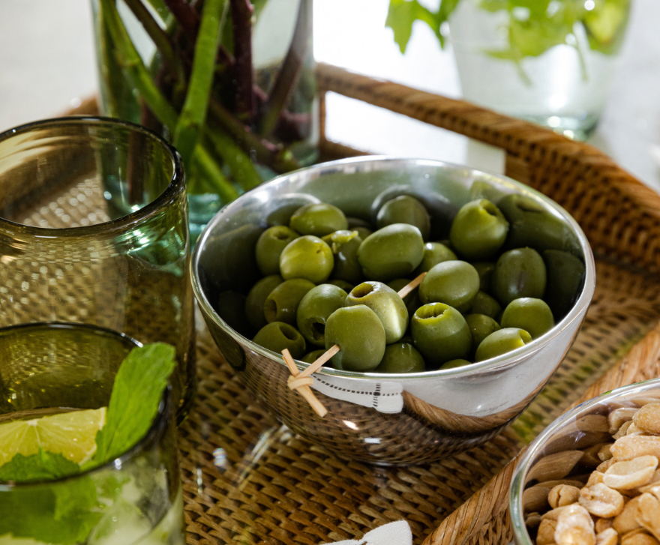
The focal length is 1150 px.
Prompt: How far off is the wooden toothpick at (313, 367) from whoever took this picture (centimetres)? Digits only.
Response: 38.6

